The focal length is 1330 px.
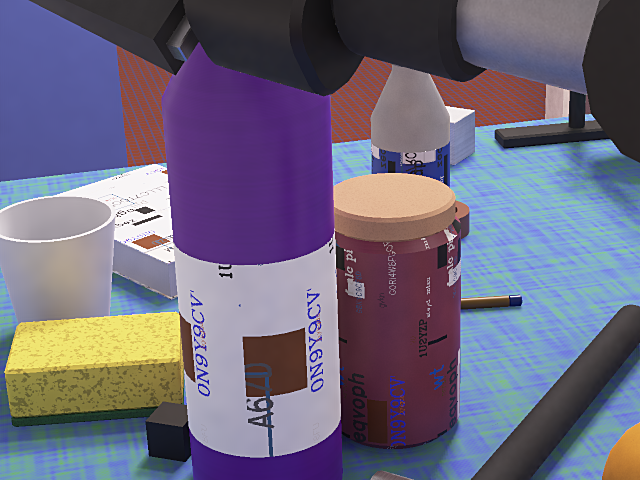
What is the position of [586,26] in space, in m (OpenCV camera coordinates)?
(0.079, -0.063, 0.396)

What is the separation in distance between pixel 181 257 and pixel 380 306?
0.413 feet

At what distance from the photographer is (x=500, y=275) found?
1033 mm

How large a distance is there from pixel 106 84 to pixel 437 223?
259.2cm

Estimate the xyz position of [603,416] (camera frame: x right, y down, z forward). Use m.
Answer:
(0.177, 0.110, 0.833)

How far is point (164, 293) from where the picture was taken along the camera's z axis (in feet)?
3.35

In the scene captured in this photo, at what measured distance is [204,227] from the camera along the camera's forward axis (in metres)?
0.68

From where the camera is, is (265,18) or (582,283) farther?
(582,283)

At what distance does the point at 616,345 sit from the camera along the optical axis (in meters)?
0.87

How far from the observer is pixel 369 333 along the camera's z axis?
2.533 ft

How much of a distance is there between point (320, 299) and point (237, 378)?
0.201 feet

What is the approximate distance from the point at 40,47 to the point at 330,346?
259.4 centimetres

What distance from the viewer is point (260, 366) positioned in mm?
707

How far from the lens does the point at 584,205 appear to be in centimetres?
116.1

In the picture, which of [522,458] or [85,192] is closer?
[522,458]

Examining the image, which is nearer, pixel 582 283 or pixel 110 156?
pixel 582 283

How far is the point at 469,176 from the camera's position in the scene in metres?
1.24
